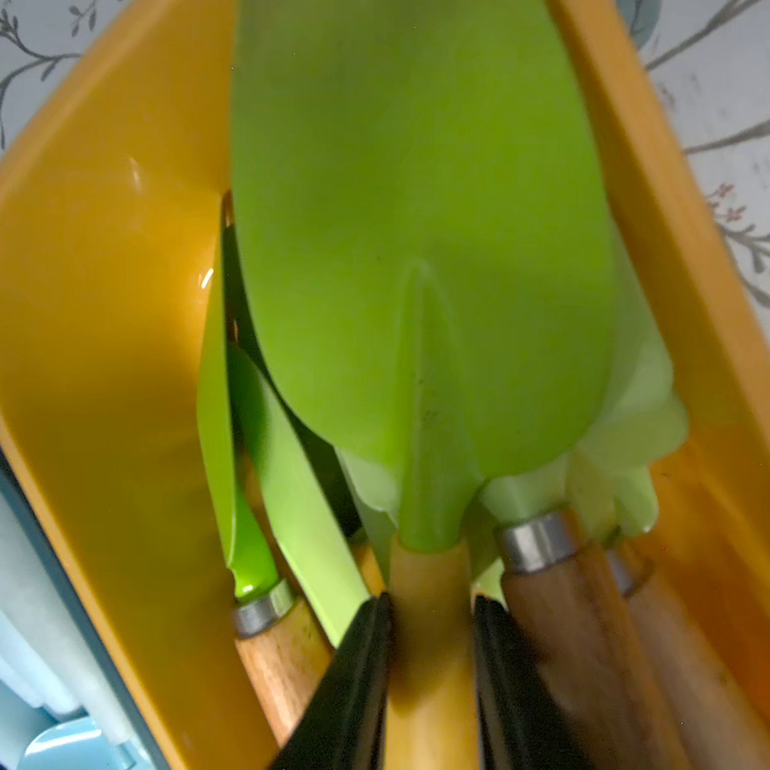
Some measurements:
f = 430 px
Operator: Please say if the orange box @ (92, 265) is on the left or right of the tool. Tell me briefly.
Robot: To center on the orange box @ (92, 265), the arm must translate left.
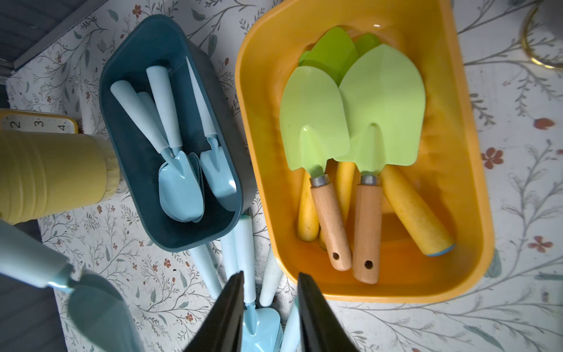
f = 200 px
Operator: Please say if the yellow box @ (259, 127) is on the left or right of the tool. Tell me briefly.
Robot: To center on the yellow box @ (259, 127), the arm must translate left.
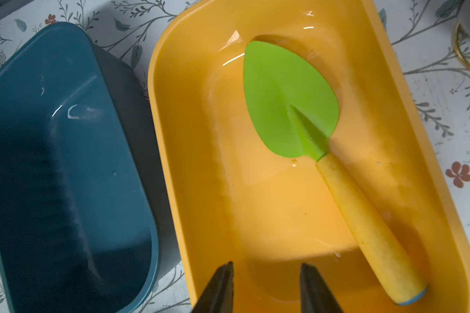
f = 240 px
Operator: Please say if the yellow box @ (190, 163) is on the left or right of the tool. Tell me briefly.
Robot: To center on the yellow box @ (190, 163), the arm must translate left.
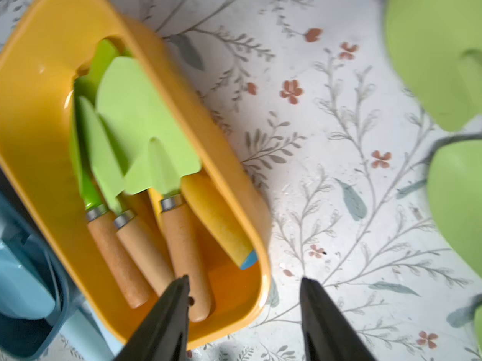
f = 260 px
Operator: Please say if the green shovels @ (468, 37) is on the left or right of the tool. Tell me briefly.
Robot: To center on the green shovels @ (468, 37), the arm must translate right.
